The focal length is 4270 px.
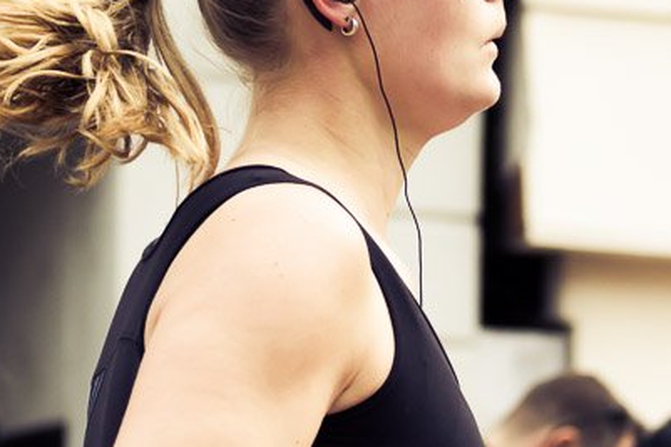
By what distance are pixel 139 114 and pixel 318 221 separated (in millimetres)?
423

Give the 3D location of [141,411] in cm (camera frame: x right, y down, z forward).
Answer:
(-15, 14, 330)

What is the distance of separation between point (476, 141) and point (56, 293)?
4.61ft

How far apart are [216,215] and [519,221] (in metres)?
9.14

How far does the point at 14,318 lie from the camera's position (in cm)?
1354

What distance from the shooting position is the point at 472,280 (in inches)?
495

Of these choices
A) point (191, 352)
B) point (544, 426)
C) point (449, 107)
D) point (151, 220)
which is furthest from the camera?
point (151, 220)

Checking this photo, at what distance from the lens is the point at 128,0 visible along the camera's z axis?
3.97 meters

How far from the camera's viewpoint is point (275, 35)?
383cm

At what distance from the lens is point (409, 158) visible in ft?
13.0

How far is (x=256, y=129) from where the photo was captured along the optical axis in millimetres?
3778

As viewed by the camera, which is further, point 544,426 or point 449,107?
point 544,426

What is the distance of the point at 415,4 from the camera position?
381 centimetres

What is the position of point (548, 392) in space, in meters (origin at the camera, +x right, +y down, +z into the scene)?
(0.48, 0.38, 9.56)

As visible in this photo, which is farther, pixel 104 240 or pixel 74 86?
pixel 104 240

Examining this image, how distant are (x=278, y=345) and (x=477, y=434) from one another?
408 millimetres

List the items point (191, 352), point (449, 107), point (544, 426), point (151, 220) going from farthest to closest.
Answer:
point (151, 220) → point (544, 426) → point (449, 107) → point (191, 352)

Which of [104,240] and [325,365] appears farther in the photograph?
[104,240]

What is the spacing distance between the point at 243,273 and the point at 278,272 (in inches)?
1.1

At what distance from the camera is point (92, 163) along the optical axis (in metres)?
3.93

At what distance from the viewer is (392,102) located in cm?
385

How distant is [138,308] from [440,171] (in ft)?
29.7

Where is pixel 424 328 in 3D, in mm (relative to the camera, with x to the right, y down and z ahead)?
(75, 89, 3622)
